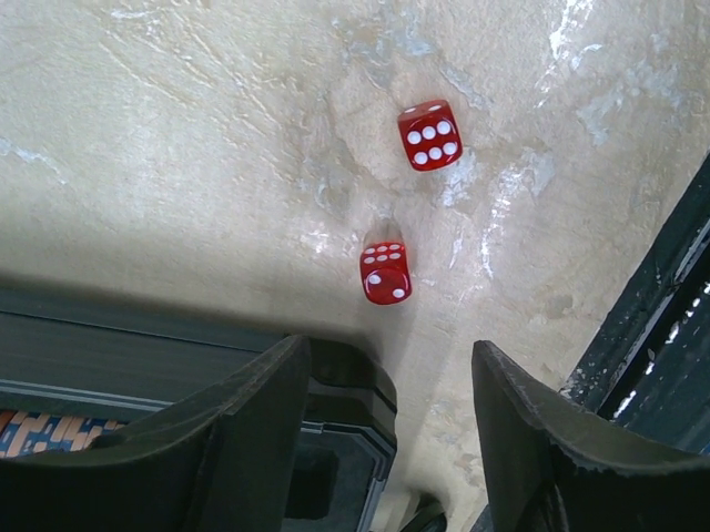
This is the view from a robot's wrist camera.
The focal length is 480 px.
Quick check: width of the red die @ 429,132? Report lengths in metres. 0.017 metres
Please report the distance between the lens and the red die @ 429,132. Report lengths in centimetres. 14.6 centimetres
